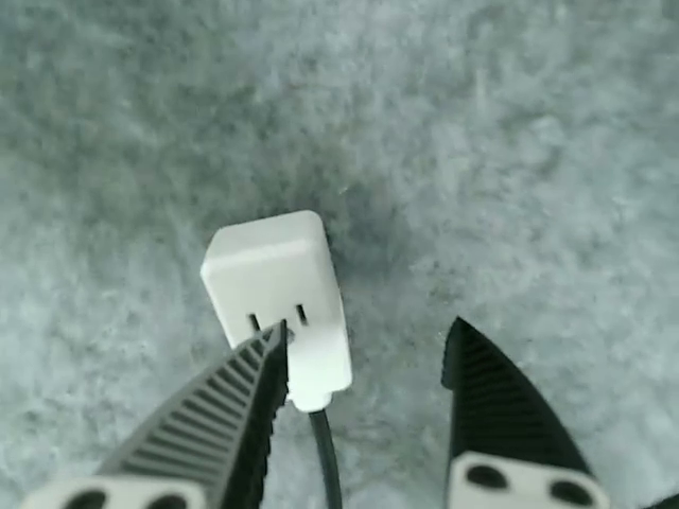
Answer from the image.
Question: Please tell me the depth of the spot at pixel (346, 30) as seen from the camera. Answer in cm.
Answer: 11.5 cm

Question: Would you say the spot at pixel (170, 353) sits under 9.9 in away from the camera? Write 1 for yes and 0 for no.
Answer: 1

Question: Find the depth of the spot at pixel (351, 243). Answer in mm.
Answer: 136 mm

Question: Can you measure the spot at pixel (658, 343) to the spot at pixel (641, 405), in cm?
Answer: 2.4 cm

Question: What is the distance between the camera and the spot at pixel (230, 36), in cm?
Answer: 11.5 cm

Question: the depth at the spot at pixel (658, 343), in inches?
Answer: 5.9 in

